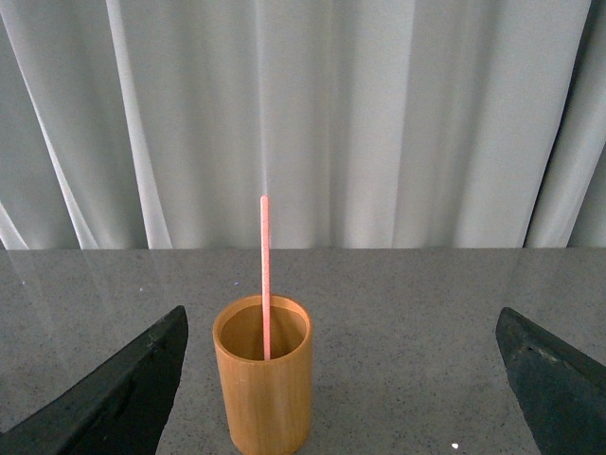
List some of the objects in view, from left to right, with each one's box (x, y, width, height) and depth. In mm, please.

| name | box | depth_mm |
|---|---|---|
| grey curtain | [0, 0, 606, 249] | 528 |
| orange cup | [213, 295, 99, 160] | 300 |
| pink stick | [260, 195, 11, 165] | 336 |

